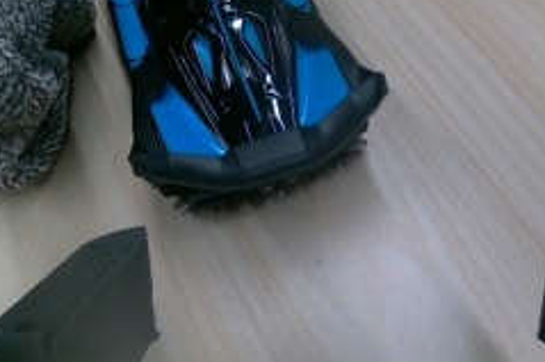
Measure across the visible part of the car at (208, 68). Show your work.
Real span ≈ 6.3 cm
Edge pixels: (130, 82), (343, 46)
Span in the image = √((343 - 130)² + (82 - 46)²) = 216 px
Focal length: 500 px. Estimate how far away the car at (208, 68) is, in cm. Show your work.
Depth = focal length × real span / span in the image = 500 × 6.3 / 216 = 14.6 cm
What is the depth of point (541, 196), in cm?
14.5
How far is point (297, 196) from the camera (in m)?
0.15
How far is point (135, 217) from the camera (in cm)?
15.5
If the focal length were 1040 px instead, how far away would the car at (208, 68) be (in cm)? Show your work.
Depth = focal length × real span / span in the image = 1040 × 6.3 / 216 = 30.3 cm
